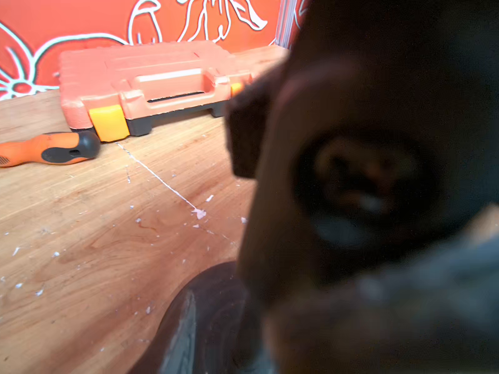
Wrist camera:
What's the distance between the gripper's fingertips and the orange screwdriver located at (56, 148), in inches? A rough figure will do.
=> Approx. 10 in.
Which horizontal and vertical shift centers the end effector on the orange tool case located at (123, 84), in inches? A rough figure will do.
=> Left by 5 in and up by 3 in.
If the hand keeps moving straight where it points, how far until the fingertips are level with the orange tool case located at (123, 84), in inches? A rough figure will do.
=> Approx. 9 in.
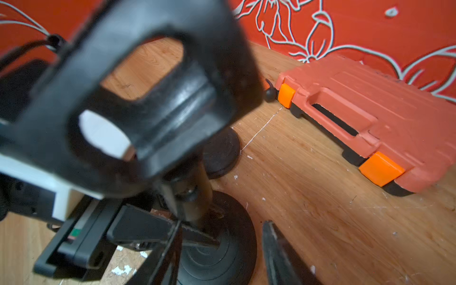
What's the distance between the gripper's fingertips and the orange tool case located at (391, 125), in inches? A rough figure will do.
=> Approx. 12 in.
